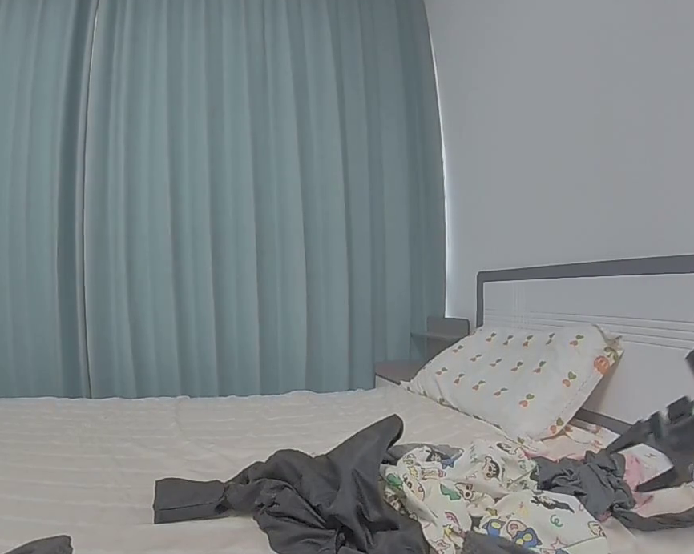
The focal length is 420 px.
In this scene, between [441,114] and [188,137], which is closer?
[188,137]

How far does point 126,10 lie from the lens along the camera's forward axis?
65.09 inches

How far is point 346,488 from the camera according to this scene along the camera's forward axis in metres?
0.527

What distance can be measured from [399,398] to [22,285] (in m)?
1.617

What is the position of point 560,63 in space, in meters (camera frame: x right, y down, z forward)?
(0.722, -0.712, 1.281)

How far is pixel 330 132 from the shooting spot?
191.4 cm

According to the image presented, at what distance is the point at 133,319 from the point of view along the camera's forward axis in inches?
62.56

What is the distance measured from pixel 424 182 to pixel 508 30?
2.593 feet

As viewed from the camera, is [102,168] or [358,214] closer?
[102,168]

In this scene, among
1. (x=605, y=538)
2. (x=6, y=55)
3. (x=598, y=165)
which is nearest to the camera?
(x=605, y=538)

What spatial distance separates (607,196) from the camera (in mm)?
1135

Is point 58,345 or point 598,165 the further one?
point 58,345

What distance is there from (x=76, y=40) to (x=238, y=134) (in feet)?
3.044

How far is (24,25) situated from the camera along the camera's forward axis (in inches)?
58.64

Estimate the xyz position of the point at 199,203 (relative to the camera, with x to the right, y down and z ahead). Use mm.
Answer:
(-622, -327, 1708)

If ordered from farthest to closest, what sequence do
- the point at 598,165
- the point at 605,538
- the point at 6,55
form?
the point at 6,55 > the point at 598,165 > the point at 605,538

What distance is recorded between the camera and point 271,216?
180.4 cm

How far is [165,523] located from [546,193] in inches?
57.04

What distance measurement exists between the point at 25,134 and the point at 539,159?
208.3 centimetres

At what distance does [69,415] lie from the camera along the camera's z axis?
3.524 ft

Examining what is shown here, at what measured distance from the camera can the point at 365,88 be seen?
6.554 ft

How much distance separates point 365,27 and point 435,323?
59.85 inches

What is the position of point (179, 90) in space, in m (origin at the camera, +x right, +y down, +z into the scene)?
(-0.719, -0.861, 1.712)
